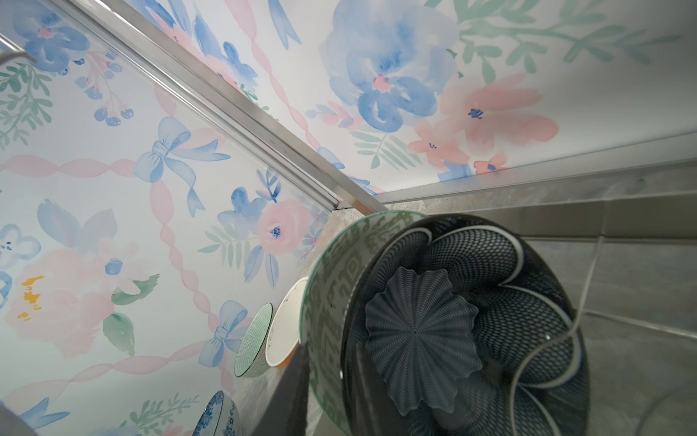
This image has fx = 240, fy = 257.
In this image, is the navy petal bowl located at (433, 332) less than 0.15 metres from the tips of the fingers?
yes
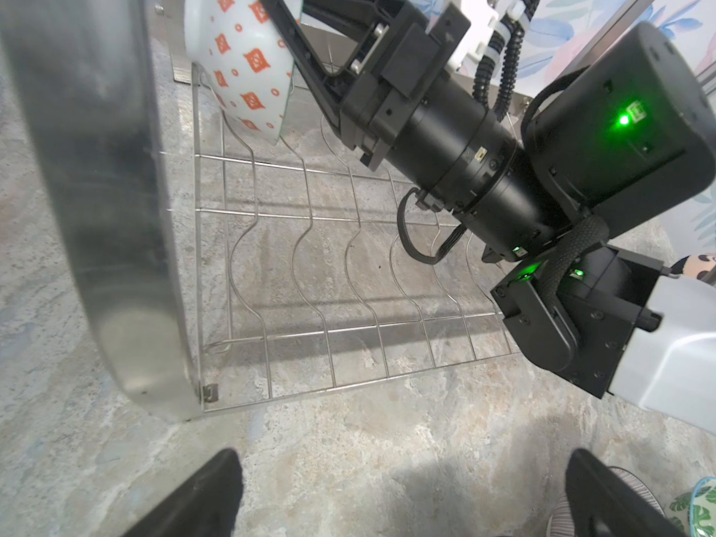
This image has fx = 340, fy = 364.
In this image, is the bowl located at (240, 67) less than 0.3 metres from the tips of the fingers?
yes
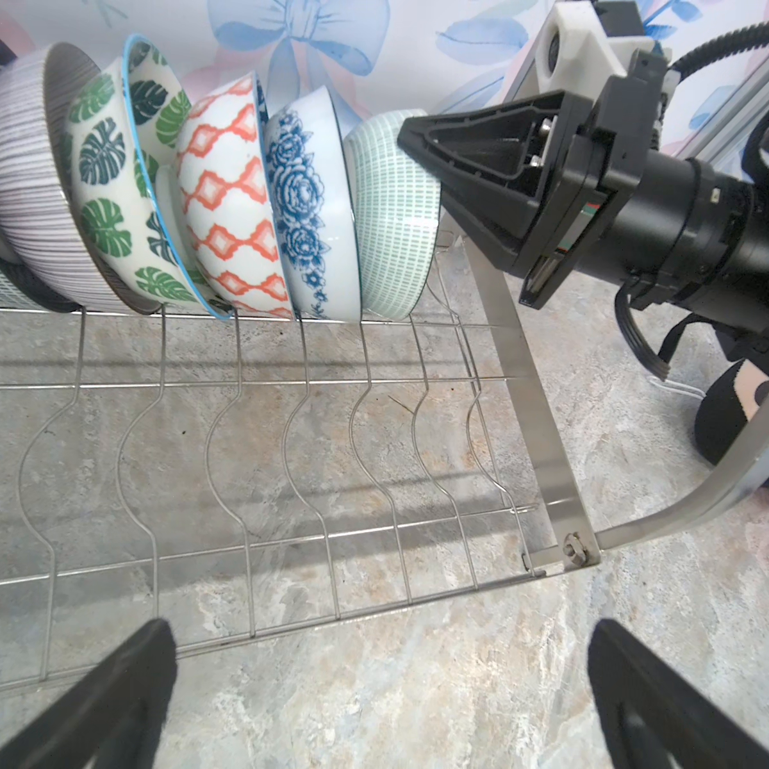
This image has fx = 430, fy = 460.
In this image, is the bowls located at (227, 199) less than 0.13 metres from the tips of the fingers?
no
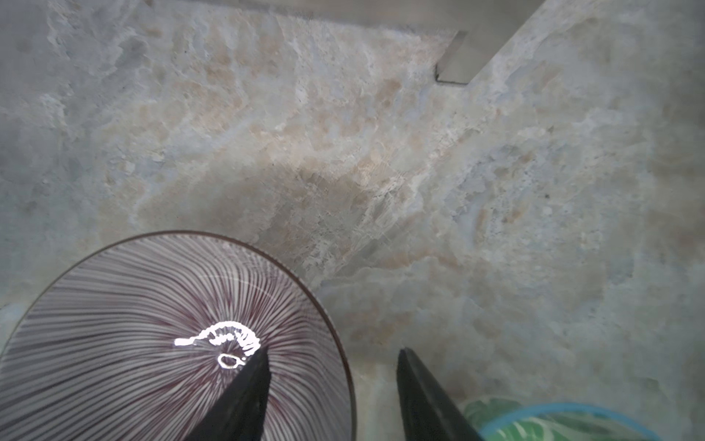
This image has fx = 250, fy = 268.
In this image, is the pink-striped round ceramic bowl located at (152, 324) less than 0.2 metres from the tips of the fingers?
yes
